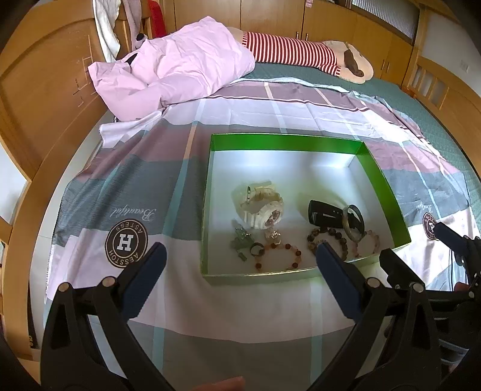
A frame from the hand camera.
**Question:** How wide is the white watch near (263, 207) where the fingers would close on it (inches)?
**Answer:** 2.2 inches

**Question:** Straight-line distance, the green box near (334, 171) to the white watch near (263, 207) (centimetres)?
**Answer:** 18.9 centimetres

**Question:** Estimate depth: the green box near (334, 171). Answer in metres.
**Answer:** 0.326 metres

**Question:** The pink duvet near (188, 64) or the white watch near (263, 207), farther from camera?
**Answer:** the pink duvet

